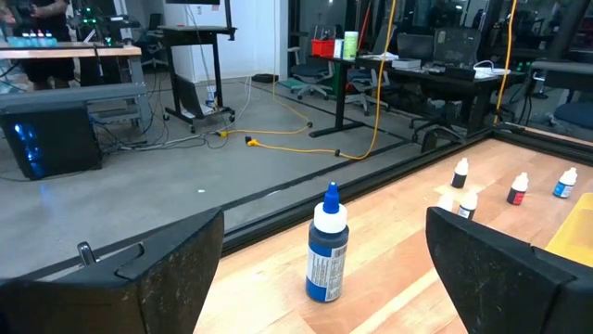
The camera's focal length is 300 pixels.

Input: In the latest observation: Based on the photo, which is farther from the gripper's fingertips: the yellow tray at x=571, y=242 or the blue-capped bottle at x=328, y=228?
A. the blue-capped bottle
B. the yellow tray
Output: B.
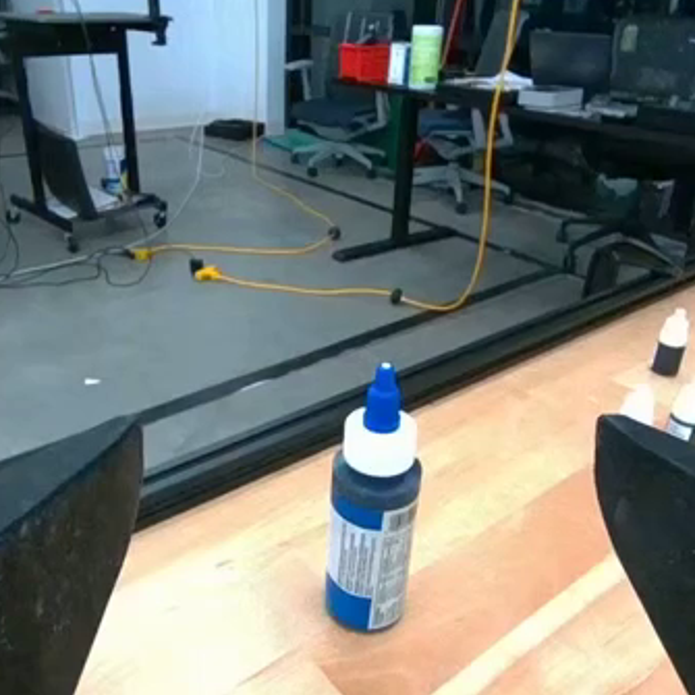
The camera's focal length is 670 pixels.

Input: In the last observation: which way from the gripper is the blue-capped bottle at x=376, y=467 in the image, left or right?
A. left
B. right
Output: B.
